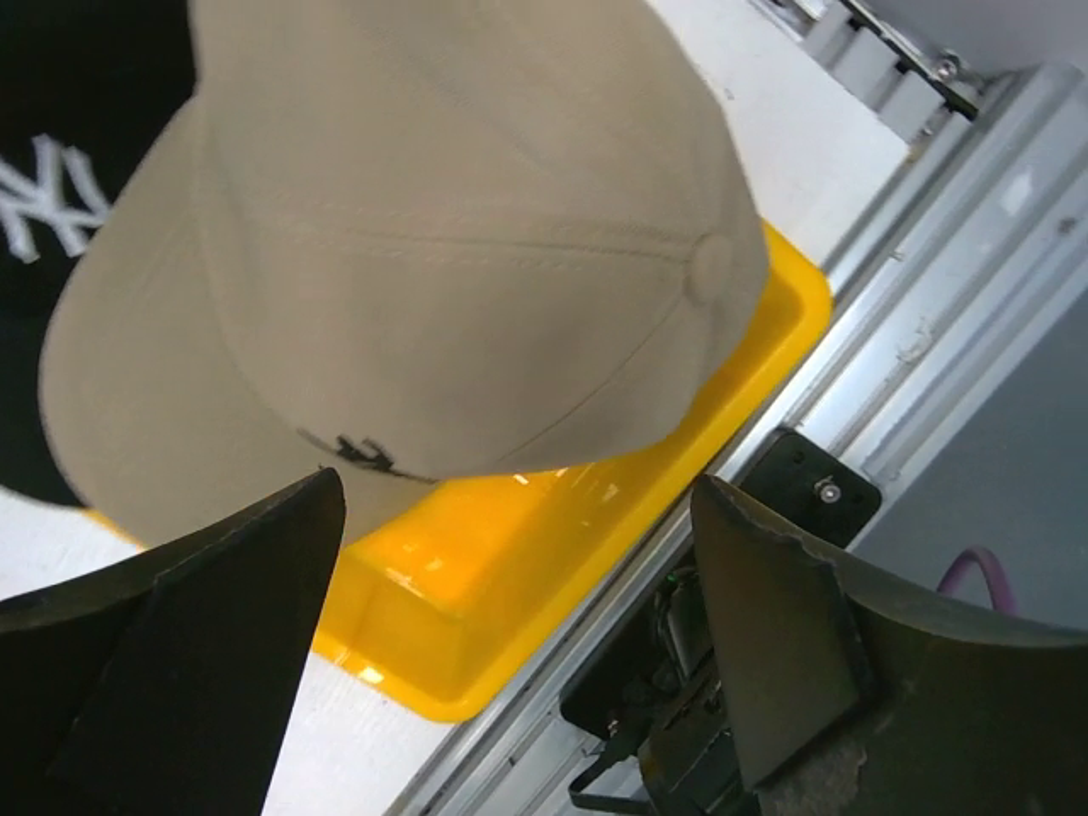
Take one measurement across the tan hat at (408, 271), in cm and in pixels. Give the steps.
Actual size ≈ 20.5 cm
Edges: (77, 271), (765, 271)
Apparent size = 765 − 77 = 688 px
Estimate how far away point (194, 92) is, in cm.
18.7
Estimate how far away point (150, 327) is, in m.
0.206
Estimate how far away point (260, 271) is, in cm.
16.4
